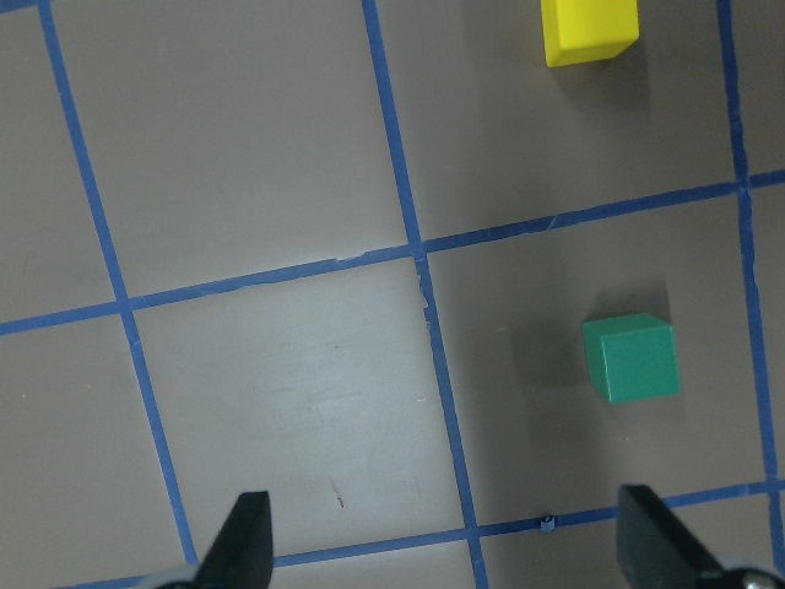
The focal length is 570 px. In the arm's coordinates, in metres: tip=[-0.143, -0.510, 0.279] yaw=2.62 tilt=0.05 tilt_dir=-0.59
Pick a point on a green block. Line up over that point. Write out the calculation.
Green block: pixel (631, 349)
Going straight down, the gripper lands at: (434, 330)
Error right in the image ≈ 0.134 m
Error up in the image ≈ -0.006 m
Image right, in the arm's axes = (cos(yaw), sin(yaw)) = (cos(2.62), sin(2.62)) = (-0.867, 0.498)
Image up, in the arm's axes = (-sin(yaw), cos(yaw)) = (-0.498, -0.867)
Move = error right × image right + error up × image up = 0.134 × (-0.867, 0.498) + (-0.006) × (-0.498, -0.867) = (-0.113, 0.072) m
New position = tip + move = (-0.143, -0.510) + (-0.113, 0.072) = (-0.256, -0.438) m
Length of the move = √((-0.113)² + 0.072²) = 0.134 m
Lined up before the move (within 0.02 m)? 0.134 ≥ 0.02, so no
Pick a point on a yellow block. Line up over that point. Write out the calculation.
Yellow block: pixel (582, 30)
Going straight down, the gripper lands at: (434, 330)
Error right in the image ≈ 0.095 m
Error up in the image ≈ 0.201 m
Image right, in the arm's axes = (cos(yaw), sin(yaw)) = (cos(2.62), sin(2.62)) = (-0.867, 0.498)
Image up, in the arm's axes = (-sin(yaw), cos(yaw)) = (-0.498, -0.867)
Move = error right × image right + error up × image up = 0.095 × (-0.867, 0.498) + 0.201 × (-0.498, -0.867) = (-0.182, -0.127) m
New position = tip + move = (-0.143, -0.510) + (-0.182, -0.127) = (-0.325, -0.637) m
Length of the move = √((-0.182)² + (-0.127)²) = 0.222 m
Lined up before the move (within 0.02 m)? 0.222 ≥ 0.02, so no
